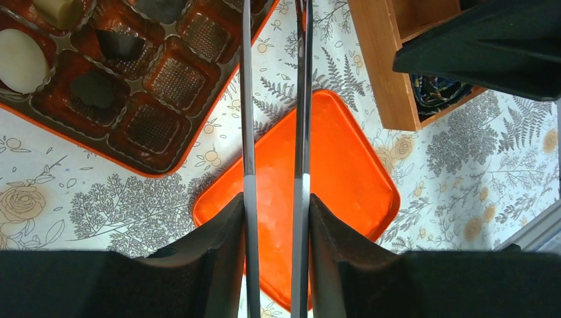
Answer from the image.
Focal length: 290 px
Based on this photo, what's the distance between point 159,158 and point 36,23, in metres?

0.109 m

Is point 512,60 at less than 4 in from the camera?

no

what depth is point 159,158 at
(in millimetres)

215 mm

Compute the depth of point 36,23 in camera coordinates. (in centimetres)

17.3 cm

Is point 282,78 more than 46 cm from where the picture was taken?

no

